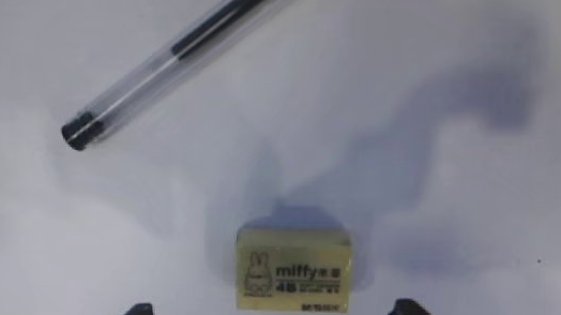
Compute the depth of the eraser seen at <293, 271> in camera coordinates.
144 millimetres
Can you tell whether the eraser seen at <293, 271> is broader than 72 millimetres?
No
